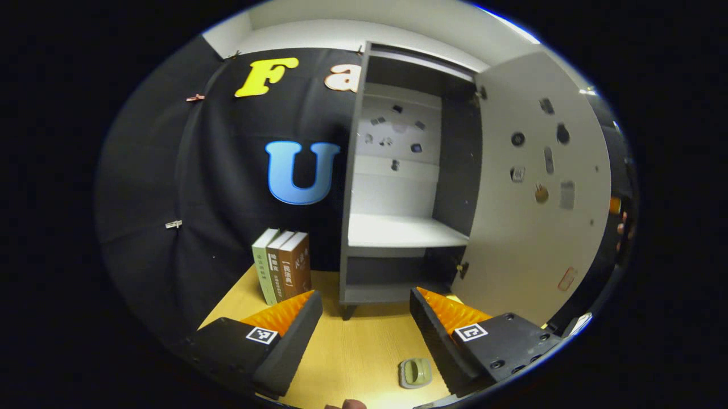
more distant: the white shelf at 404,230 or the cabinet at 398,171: The cabinet.
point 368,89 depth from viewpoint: 614 mm.
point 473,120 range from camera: 446 mm.
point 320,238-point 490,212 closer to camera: Point 490,212.
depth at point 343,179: 786 mm.
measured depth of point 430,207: 730 mm.
